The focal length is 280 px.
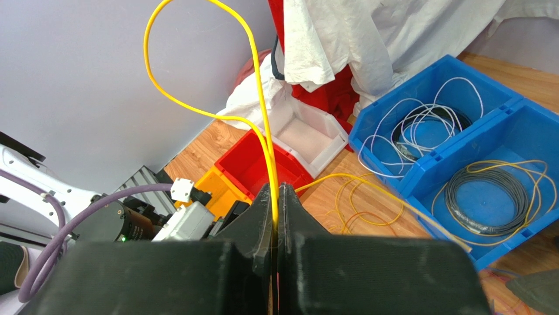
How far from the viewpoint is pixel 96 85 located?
63.9cm

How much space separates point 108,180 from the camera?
30.49 inches

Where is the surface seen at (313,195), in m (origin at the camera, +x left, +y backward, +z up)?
(-0.079, -0.597, -0.083)

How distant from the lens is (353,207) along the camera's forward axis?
1.819ft

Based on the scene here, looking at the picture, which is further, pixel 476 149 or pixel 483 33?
pixel 483 33

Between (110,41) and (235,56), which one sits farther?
(235,56)

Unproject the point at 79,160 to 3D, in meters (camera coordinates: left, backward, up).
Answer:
(0.491, -0.698, -0.009)

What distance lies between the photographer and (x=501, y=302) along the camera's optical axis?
0.409 metres

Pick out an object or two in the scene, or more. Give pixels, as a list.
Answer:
- yellow cable (264,113)

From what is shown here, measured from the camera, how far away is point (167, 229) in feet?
0.851

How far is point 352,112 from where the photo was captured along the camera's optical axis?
26.26 inches

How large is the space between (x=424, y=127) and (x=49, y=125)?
817 millimetres

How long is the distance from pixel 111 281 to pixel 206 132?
0.801 m

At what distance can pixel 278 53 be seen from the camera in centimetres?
50.8

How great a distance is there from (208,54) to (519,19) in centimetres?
69.6

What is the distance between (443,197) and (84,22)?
0.778m

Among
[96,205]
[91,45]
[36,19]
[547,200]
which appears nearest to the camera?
[96,205]

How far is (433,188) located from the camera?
508 mm
